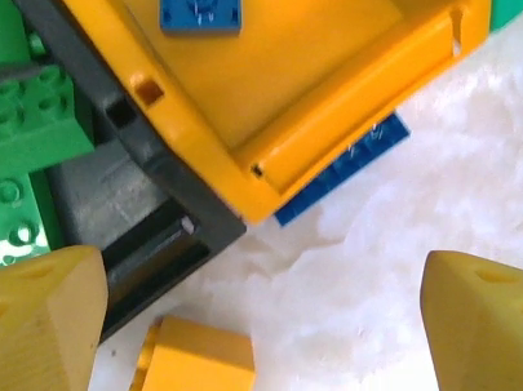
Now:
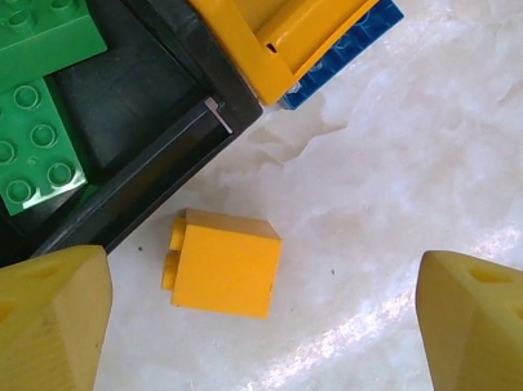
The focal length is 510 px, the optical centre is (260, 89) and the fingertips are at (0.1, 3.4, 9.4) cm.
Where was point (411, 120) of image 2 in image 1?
[416, 239]
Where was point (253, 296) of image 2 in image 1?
out of view
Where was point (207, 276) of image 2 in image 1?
out of view
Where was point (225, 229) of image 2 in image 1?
[196, 353]
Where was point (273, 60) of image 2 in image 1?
[256, 183]
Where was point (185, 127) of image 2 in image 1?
[159, 245]
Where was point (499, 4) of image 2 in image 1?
out of view
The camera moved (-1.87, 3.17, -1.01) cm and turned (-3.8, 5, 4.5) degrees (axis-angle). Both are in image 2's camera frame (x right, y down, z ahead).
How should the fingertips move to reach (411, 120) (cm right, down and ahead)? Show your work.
Same point in image 1: (416, 239)
Lens distortion: small
With the camera's turn undone = (416, 239) rotated by (3.8, -5, -4.5) degrees = (376, 190)
Shift in y = 190 − 120 = 70 px
Pixels from centre = 190 − 89 = 101 px
Depth = (focal length × move down − pixels from centre × move ahead) / shift = (510 × 3.17 − 101 × (-1.01)) / 70 = (1616.7 − (-102.01)) / 70 = 1718.71 / 70 = 24.6 cm
Right of the camera = (x − centre x) × depth / focal length = (411 − 260) × 24.6 / 510 = 7.3 cm
Down from the camera = (y − centre y) × depth / focal length = (120 − 89) × 24.6 / 510 = 1.5 cm
Offset = (right, down, depth) − fingertips = (7.3, 1.5, 24.6) − (0.1, 3.4, 9.4) = (7.2, -1.9, 15.2) cm
If I closed now, would that point be between the fingertips? no
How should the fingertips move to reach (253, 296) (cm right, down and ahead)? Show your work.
Same point in image 1: out of view, so can't triangulate
Depth by eye ≈ 19.8 cm
Right of the camera = (x − centre x) × depth / focal length = (253 − 260) × 19.8 / 510 = -0.3 cm
Down from the camera = (y − centre y) × depth / focal length = (296 − 89) × 19.8 / 510 = 8.0 cm
Offset = (right, down, depth) − fingertips = (-0.3, 8.0, 19.8) − (0.1, 3.4, 9.4) = (-0.4, 4.6, 10.4) cm
If I closed now, would that point be between the fingertips? no
